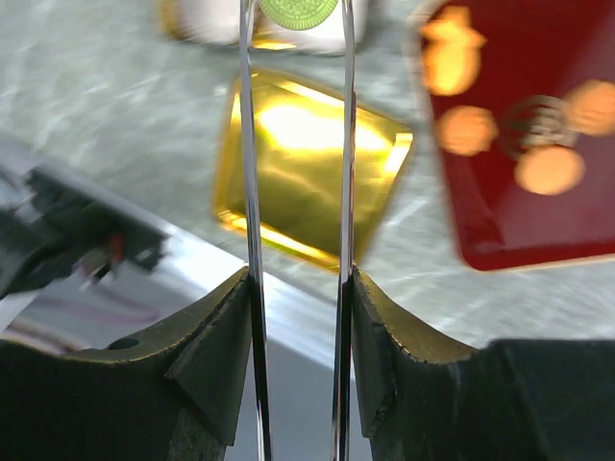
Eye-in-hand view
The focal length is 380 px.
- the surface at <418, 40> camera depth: 31.0 centimeters.
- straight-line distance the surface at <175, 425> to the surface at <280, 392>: 50.9 centimeters.
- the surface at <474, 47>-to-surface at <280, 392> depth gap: 23.9 centimeters.
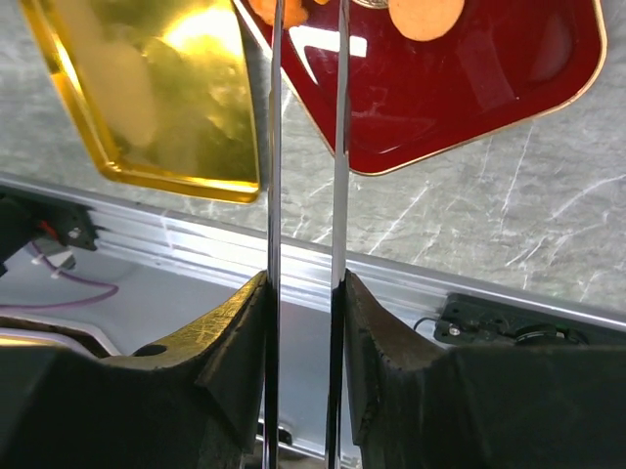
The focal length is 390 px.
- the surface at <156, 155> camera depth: 35.6 centimeters.
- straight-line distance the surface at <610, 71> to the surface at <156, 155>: 34.8 centimeters.
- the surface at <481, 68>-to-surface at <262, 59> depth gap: 3.7 centimeters.
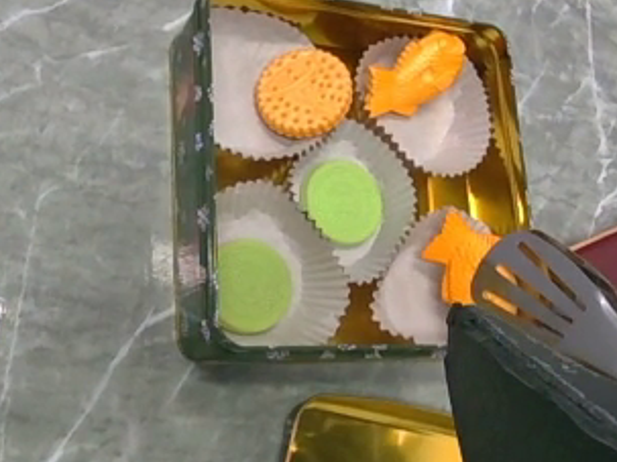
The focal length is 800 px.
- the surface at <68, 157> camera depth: 36.2 centimeters.
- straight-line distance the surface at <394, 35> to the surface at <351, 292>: 14.0 centimeters.
